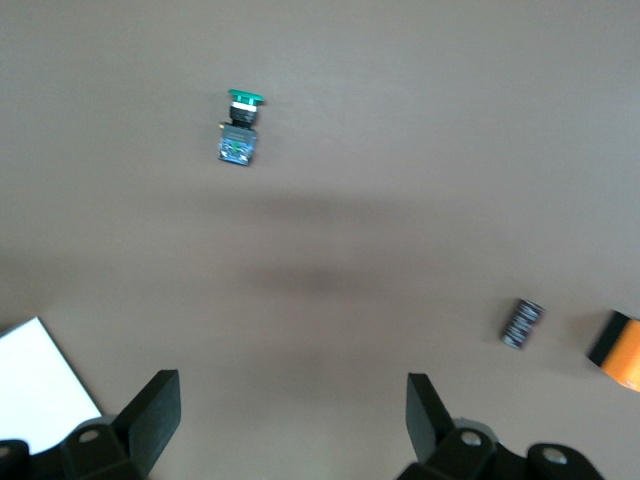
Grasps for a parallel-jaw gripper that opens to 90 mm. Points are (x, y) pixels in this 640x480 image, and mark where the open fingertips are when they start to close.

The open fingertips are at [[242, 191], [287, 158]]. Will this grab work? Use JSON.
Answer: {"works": false, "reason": "misses"}

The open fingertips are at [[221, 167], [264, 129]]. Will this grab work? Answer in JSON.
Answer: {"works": true}

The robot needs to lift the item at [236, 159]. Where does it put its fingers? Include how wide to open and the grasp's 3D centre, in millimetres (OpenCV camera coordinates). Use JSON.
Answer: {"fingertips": [[216, 122], [266, 134]], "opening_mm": 58, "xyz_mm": [-93, -130, 443]}

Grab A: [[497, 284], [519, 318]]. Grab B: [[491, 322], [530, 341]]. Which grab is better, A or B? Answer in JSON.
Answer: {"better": "B", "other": "finger_hits_object"}

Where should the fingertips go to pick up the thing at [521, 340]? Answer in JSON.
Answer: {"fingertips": [[504, 350], [537, 292]]}

